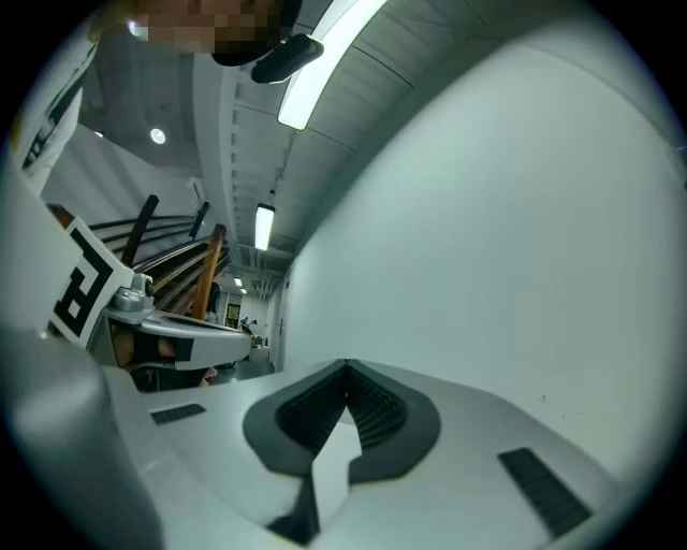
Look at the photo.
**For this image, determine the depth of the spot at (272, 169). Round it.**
about 1.5 meters

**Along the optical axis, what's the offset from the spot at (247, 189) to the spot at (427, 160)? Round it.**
about -1.2 meters

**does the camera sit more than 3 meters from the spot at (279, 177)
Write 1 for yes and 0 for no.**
0

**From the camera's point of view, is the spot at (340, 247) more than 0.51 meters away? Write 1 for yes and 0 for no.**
1

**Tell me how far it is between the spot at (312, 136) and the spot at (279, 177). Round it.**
about 0.6 meters

